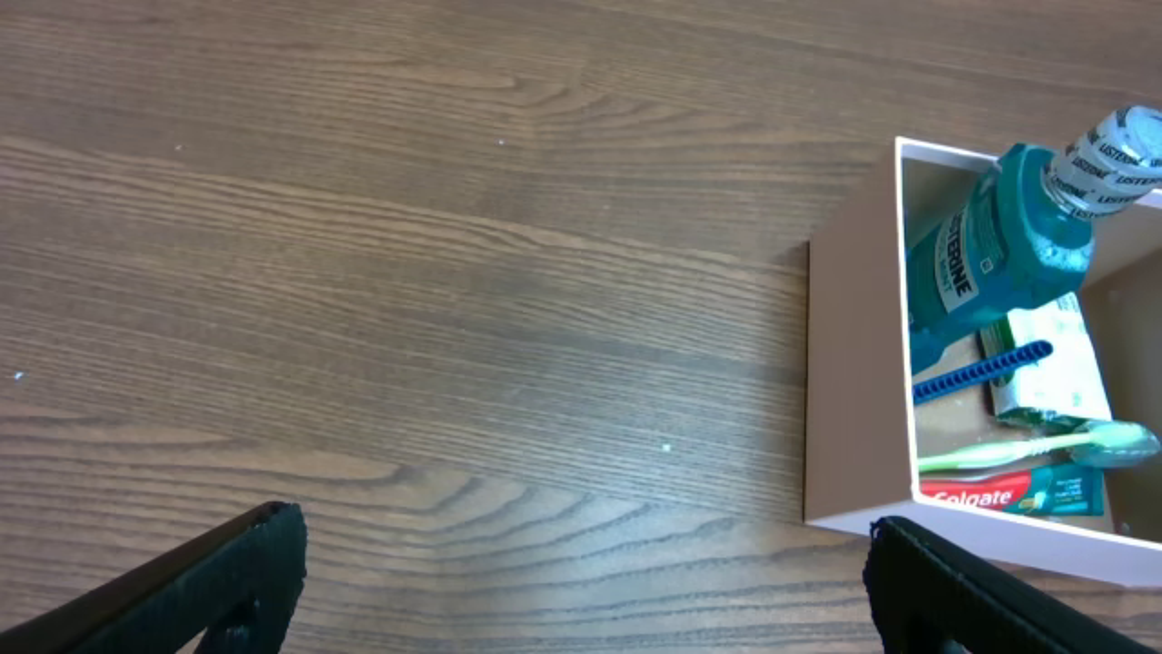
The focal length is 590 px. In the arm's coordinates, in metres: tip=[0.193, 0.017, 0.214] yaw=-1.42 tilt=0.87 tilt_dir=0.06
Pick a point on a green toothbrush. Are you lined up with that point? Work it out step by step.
Green toothbrush: at (1112, 444)
Going straight down, the gripper lands at: (534, 570)
Offset right in the image: about 0.313 m
Offset up in the image: about 0.064 m
Image right, in the arm's axes = (cos(yaw), sin(yaw)) = (cos(-1.42), sin(-1.42)) = (0.150, -0.989)
Image up, in the arm's axes = (-sin(yaw), cos(yaw)) = (0.989, 0.150)
Move = offset right * image right + offset up * image up = 0.313 * (0.150, -0.989) + 0.064 * (0.989, 0.150) = (0.110, -0.300) m
Target = tip + move = (0.193, 0.017) + (0.110, -0.300) = (0.303, -0.283) m
Length of the move = sqrt(0.110^2 + (-0.300)^2) = 0.320 m
Lined up (within 0.02 m)? 0.320 >= 0.02, so no
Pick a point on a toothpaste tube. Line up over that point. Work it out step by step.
Toothpaste tube: at (1050, 489)
Going straight down, the gripper lands at: (534, 570)
Offset right in the image: about 0.288 m
Offset up in the image: about 0.042 m
Image right, in the arm's axes = (cos(yaw), sin(yaw)) = (cos(-1.42), sin(-1.42)) = (0.150, -0.989)
Image up, in the arm's axes = (-sin(yaw), cos(yaw)) = (0.989, 0.150)
Move = offset right * image right + offset up * image up = 0.288 * (0.150, -0.989) + 0.042 * (0.989, 0.150) = (0.085, -0.279) m
Target = tip + move = (0.193, 0.017) + (0.085, -0.279) = (0.278, -0.262) m
Length of the move = sqrt(0.085^2 + (-0.279)^2) = 0.292 m
Lined up before moving (within 0.02 m)? 0.292 >= 0.02, so no
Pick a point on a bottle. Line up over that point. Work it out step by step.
Bottle: at (999, 260)
Going straight down, the gripper lands at: (534, 570)
Offset right in the image: about 0.200 m
Offset up in the image: about 0.126 m
Image right, in the arm's axes = (cos(yaw), sin(yaw)) = (cos(-1.42), sin(-1.42)) = (0.150, -0.989)
Image up, in the arm's axes = (-sin(yaw), cos(yaw)) = (0.989, 0.150)
Move = offset right * image right + offset up * image up = 0.200 * (0.150, -0.989) + 0.126 * (0.989, 0.150) = (0.155, -0.179) m
Target = tip + move = (0.193, 0.017) + (0.155, -0.179) = (0.348, -0.162) m
Length of the move = sqrt(0.155^2 + (-0.179)^2) = 0.237 m
Lined up before moving (within 0.02 m)? 0.237 >= 0.02, so no
